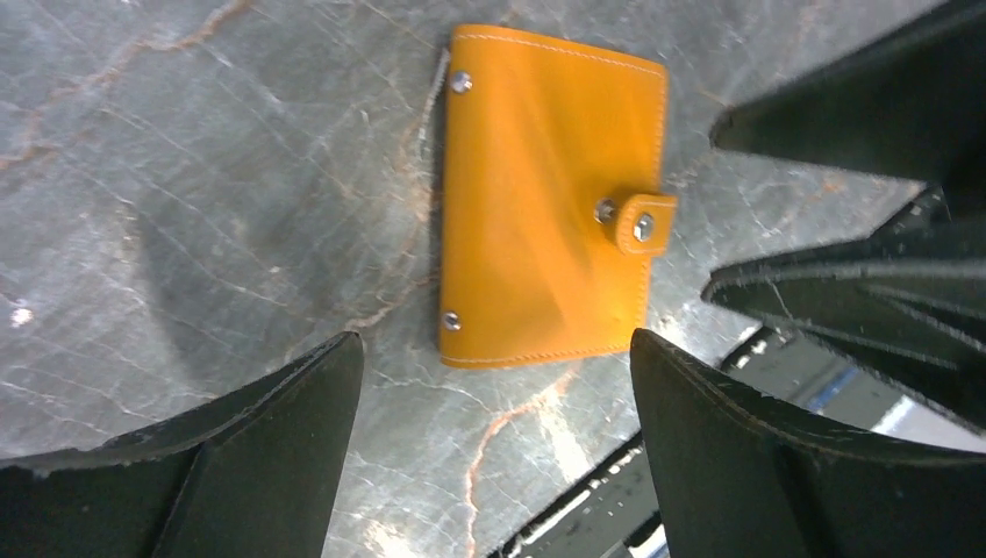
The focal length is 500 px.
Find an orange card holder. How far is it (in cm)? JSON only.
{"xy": [556, 227], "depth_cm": 16.4}
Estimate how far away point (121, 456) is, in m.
0.064
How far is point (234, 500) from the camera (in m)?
0.078
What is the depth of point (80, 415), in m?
0.132
